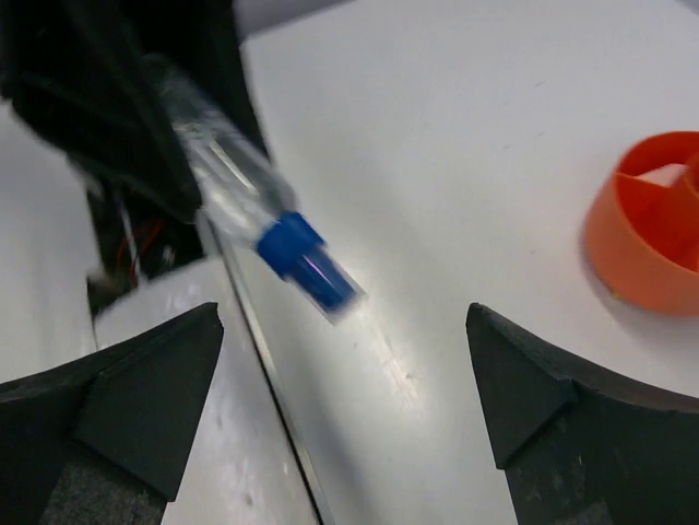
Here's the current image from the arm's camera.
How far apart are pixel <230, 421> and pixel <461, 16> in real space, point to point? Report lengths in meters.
~0.609 meters.
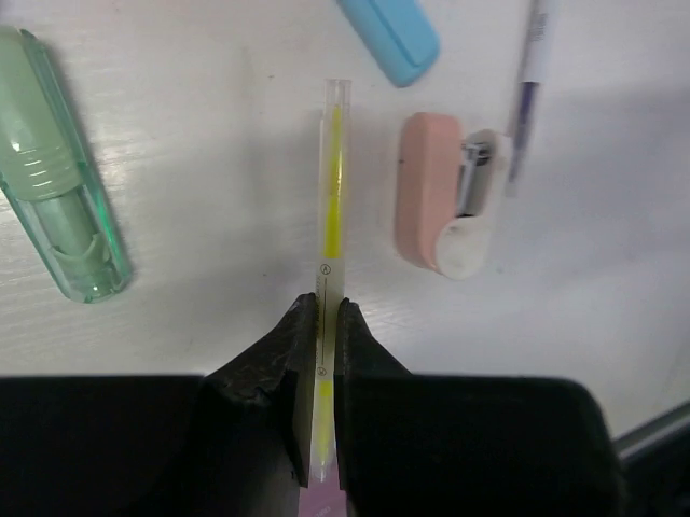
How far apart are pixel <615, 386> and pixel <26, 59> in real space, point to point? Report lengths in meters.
~0.328 meters.
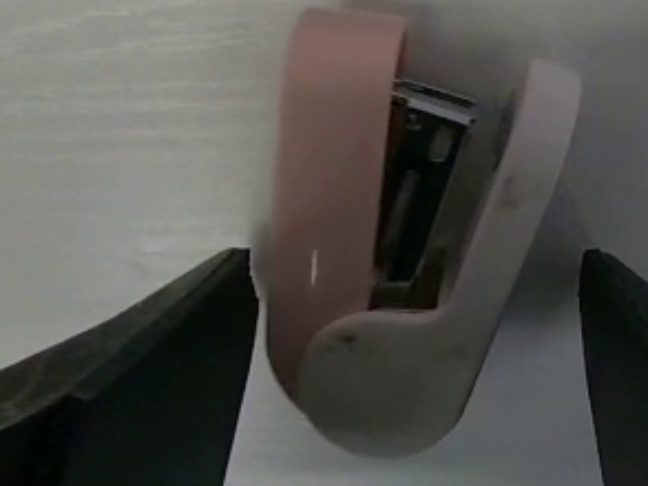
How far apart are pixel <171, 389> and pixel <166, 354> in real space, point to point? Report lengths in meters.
~0.005 meters.
